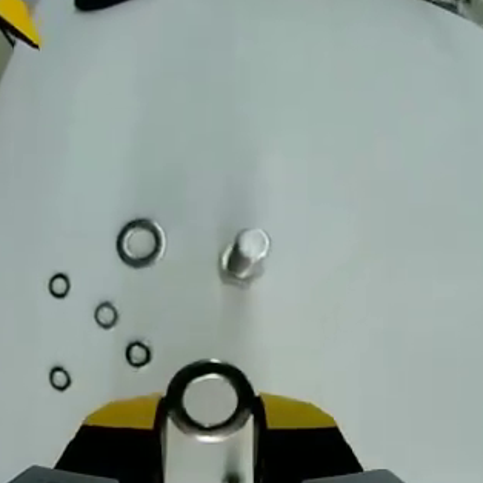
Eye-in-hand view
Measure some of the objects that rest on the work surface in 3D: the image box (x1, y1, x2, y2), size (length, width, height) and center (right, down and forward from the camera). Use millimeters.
- silver metal bolt: [220, 228, 271, 285], [23, 22, 66], [2, 12, 193] mm

